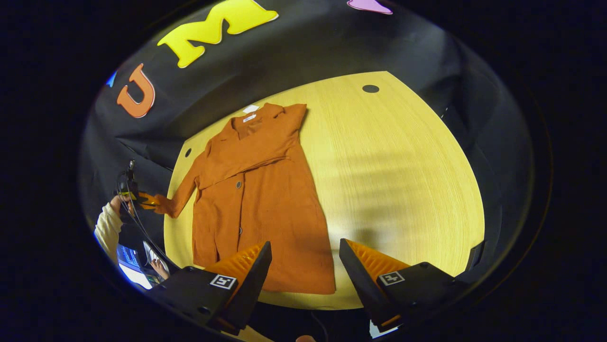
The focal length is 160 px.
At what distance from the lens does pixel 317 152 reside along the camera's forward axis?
1.142ft

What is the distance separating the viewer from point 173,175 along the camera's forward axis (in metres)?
0.614

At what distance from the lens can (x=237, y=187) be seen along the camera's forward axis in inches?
14.25

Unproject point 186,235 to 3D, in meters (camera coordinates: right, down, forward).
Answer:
(-0.429, 0.251, 0.388)

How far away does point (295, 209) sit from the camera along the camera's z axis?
29.5cm

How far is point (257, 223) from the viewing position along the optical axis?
30.3cm

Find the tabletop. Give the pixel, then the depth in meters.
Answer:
[394, 180], 0.257 meters

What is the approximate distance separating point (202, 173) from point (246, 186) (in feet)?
0.795

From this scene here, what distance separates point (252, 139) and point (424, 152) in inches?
17.92

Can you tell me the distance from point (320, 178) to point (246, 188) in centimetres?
18.4

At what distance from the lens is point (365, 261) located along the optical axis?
0.093 m

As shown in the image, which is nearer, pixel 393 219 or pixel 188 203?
pixel 393 219

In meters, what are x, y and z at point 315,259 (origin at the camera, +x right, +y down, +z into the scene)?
(0.020, 0.176, 0.238)

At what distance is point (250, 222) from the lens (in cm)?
30.8

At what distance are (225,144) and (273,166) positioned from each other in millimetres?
263

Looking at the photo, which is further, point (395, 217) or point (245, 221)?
point (245, 221)

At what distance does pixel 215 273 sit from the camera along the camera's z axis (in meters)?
0.066

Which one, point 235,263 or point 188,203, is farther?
point 188,203

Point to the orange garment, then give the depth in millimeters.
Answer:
[256,190], 340 millimeters
